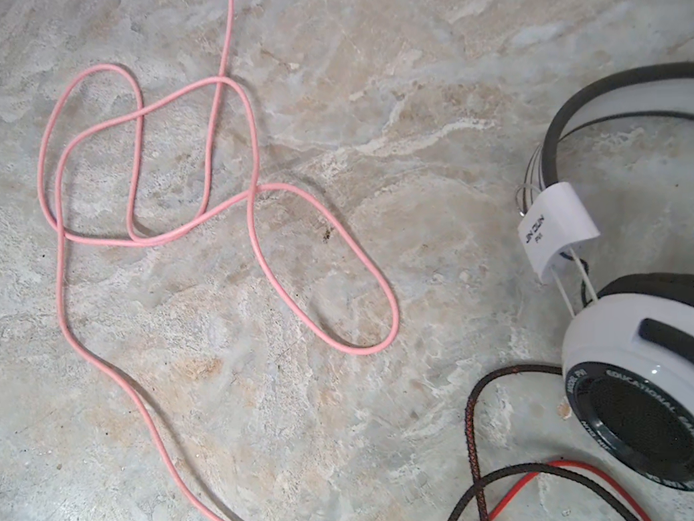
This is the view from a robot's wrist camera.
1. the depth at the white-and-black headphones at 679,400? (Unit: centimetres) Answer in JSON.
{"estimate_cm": 19.5}
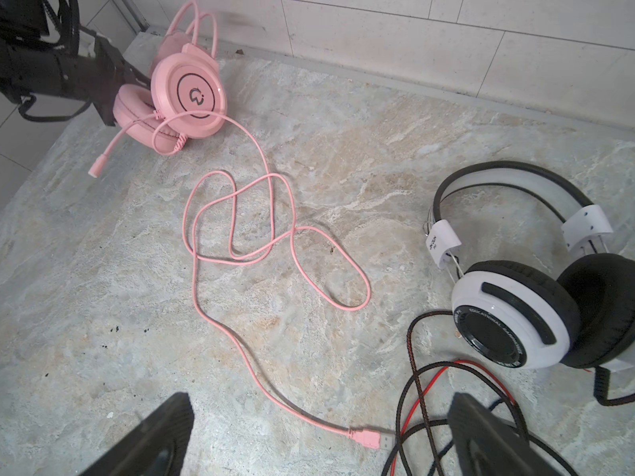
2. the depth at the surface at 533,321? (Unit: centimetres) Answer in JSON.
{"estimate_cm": 20.9}
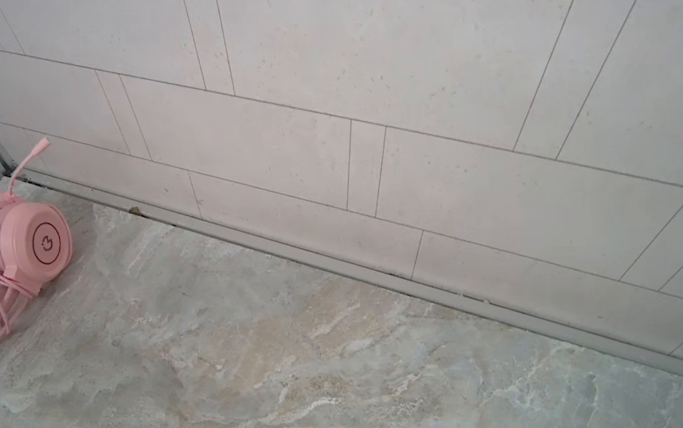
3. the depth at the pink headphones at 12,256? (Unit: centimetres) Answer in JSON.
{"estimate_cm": 48.3}
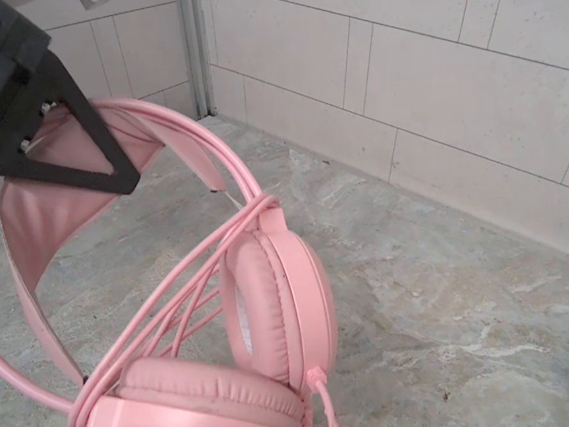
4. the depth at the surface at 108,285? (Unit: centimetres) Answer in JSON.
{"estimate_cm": 51.2}
